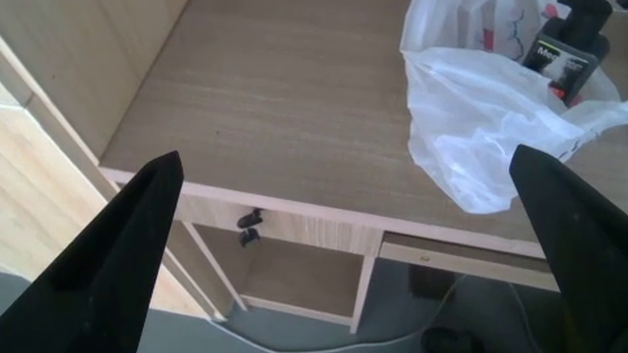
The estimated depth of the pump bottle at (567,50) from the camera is 16.4 inches.
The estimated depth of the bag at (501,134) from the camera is 14.9 inches.
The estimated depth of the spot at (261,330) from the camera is 42.3 inches.
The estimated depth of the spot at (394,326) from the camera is 42.0 inches.
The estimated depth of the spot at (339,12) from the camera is 23.7 inches.
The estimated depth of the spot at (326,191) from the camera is 17.6 inches.
